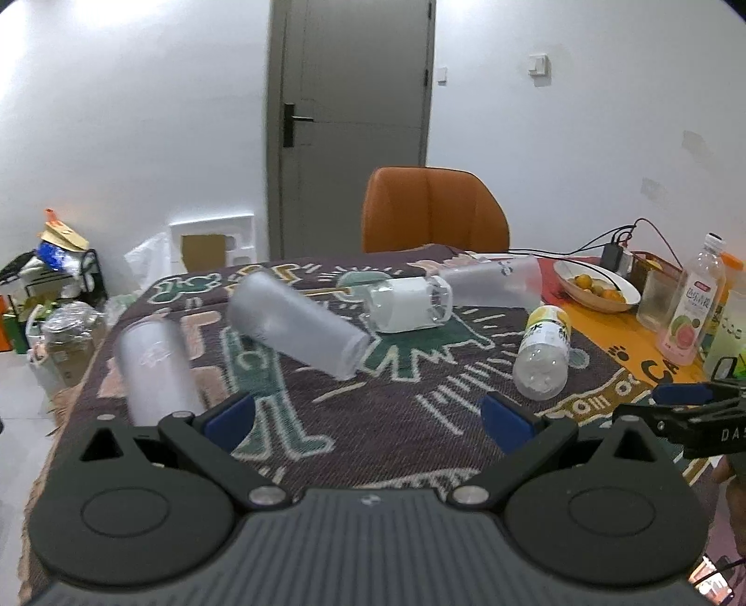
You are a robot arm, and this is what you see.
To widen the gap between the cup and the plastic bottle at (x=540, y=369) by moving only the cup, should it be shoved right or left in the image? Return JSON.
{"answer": "left"}
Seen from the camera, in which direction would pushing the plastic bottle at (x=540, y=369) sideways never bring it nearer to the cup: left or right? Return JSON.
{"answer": "right"}
